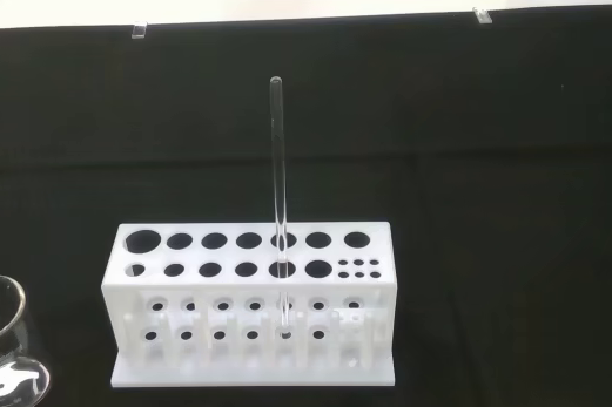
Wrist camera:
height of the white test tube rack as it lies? 9.2 cm.
